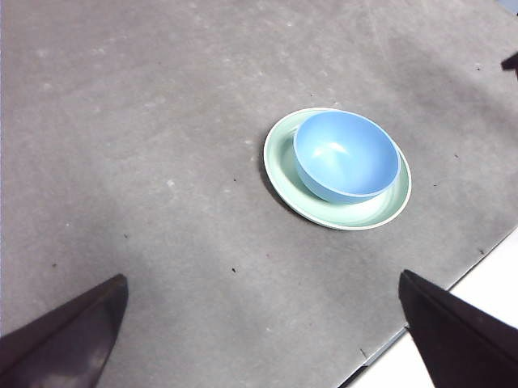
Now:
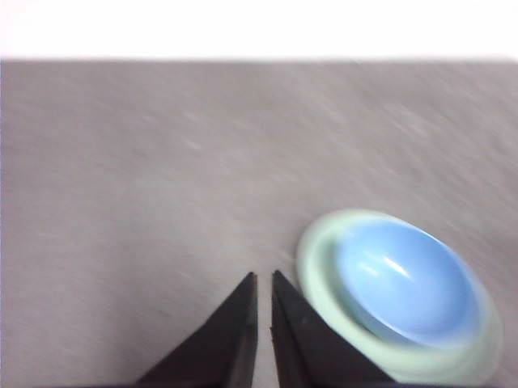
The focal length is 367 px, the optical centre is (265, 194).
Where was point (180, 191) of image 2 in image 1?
[42, 141]
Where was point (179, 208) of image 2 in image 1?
[46, 159]
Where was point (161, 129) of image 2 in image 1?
[2, 72]
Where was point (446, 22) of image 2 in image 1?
out of view
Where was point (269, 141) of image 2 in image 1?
[130, 63]
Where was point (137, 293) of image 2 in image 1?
[24, 254]
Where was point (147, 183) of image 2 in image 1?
[2, 139]
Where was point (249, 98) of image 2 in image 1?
[98, 13]
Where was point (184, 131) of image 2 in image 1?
[29, 69]
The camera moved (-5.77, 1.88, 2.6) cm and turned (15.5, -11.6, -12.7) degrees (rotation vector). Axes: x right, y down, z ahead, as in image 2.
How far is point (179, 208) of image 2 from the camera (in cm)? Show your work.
Same point in image 1: (46, 159)
Lens distortion: small
Without the rotation = (46, 159) rotated by (-15.5, 11.6, 12.7) degrees = (139, 222)
Shift in x = 139 - 179 = -40 px
Pixels from centre = 139 - 265 = -126 px
Depth = (focal length · move right - pixels from centre · move ahead) / shift = (367 · (-5.77) - (-126) · 2.6) / (-40) = (-2117.59 - (-327.6)) / (-40) = -1789.99 / (-40) = 44.7 cm
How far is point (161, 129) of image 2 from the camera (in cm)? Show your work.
Same point in image 1: (2, 72)
Lens distortion: small
Without the rotation = (2, 72) rotated by (-15.5, 11.6, 12.7) degrees = (130, 144)
Shift in x = 130 - 161 = -31 px
Pixels from centre = 130 - 265 = -135 px
Depth = (focal length · move right - pixels from centre · move ahead) / shift = (367 · (-5.77) - (-135) · 2.6) / (-31) = (-2117.59 - (-351)) / (-31) = -1766.59 / (-31) = 57.0 cm
